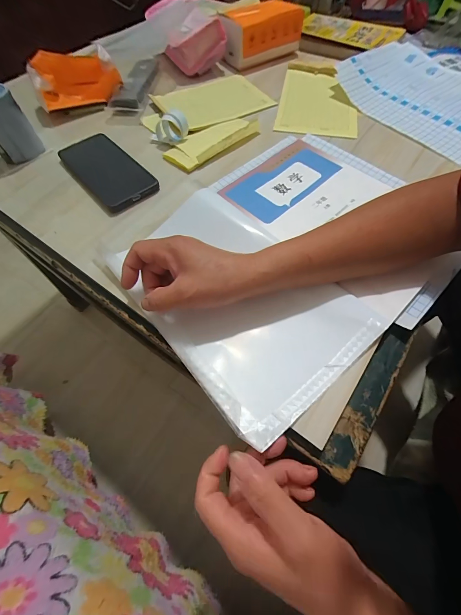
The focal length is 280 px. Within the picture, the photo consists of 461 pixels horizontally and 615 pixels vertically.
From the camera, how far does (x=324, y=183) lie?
36.8 cm

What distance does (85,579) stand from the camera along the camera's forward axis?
32.6 cm

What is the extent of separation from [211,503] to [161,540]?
1.416 feet

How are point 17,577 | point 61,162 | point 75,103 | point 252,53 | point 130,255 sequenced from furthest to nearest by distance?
point 252,53 → point 75,103 → point 61,162 → point 17,577 → point 130,255

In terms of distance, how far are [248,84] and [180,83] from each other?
5.10 inches

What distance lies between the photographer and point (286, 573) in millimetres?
159

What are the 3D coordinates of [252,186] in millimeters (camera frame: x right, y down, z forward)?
(29, -161, 368)

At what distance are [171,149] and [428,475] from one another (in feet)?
2.081

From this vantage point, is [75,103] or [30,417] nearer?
[75,103]

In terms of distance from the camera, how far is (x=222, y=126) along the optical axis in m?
0.455

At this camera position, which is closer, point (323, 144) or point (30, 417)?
point (323, 144)

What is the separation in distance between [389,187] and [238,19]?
0.435 metres

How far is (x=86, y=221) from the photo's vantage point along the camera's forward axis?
0.351 m

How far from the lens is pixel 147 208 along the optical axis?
1.175 ft

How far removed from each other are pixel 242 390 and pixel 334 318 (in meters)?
0.116

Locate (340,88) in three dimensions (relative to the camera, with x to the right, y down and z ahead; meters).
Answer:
(0.196, -0.391, 0.493)

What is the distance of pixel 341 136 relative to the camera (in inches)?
16.90

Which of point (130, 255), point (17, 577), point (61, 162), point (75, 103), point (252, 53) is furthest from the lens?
point (252, 53)

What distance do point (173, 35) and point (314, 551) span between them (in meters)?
0.762

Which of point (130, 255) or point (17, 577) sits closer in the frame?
point (130, 255)

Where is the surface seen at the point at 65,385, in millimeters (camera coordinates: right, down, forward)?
(-489, 232, 817)

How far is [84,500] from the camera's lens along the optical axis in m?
0.457

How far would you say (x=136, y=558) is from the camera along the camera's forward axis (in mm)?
411
